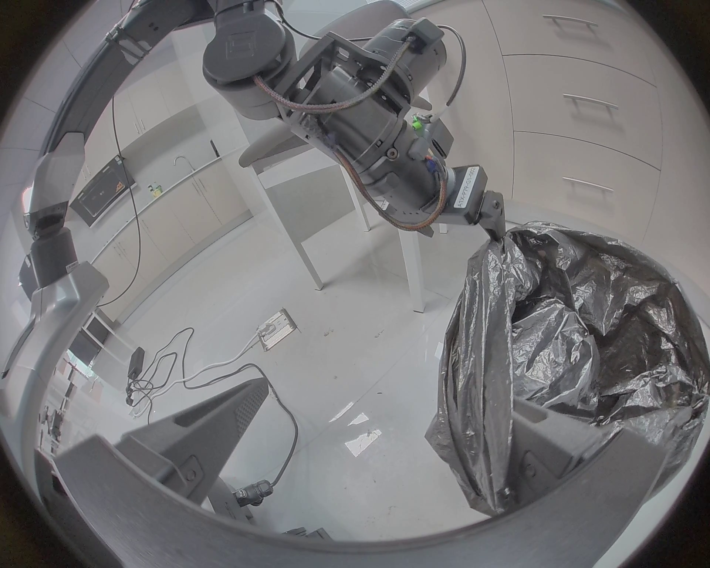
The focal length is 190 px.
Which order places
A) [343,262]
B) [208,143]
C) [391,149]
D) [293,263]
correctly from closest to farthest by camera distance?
[391,149] < [343,262] < [293,263] < [208,143]

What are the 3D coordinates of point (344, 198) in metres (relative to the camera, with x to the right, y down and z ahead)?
(-0.061, -0.477, 1.012)

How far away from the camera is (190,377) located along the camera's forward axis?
1.606 ft

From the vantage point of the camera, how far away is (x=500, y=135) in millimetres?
385

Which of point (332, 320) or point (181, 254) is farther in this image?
point (181, 254)

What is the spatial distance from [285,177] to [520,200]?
2.247 feet

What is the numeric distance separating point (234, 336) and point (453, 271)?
736mm

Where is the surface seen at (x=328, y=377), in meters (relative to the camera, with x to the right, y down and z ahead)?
(-0.057, 0.203, 0.390)

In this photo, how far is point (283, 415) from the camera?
1.137ft

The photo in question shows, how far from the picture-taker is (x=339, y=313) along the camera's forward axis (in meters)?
0.523

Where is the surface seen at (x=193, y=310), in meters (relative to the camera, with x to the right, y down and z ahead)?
(-0.873, 0.140, 0.834)

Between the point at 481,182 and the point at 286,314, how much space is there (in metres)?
0.590

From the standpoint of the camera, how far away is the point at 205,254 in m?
1.598

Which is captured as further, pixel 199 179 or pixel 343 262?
pixel 199 179

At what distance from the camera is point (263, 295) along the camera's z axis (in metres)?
0.713

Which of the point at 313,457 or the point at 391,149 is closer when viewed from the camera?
the point at 391,149

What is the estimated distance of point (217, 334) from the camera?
618mm

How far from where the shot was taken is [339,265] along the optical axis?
697mm

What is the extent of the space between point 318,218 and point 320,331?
26.73 inches

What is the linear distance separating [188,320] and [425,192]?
1.135 metres

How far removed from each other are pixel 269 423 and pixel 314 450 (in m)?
0.125

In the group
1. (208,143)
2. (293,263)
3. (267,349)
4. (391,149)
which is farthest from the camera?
(208,143)

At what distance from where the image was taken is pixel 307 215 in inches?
36.29
